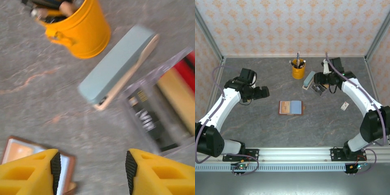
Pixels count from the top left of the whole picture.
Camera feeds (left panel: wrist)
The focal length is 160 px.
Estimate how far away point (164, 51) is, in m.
0.267
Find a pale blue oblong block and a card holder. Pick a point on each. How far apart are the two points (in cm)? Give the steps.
Pale blue oblong block: pixel (117, 68), depth ≈ 22.6 cm
Card holder: pixel (22, 148), depth ≈ 30.9 cm
Difference across the image ≈ 22.3 cm
Depth difference = 30.9 - 22.6 = 8.3 cm
Total distance = sqrt(difference across the image^2 + depth difference^2) = sqrt(22.3^2 + 8.3^2) = 23.8 cm
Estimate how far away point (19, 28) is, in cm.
39.1
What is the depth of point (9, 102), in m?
0.354
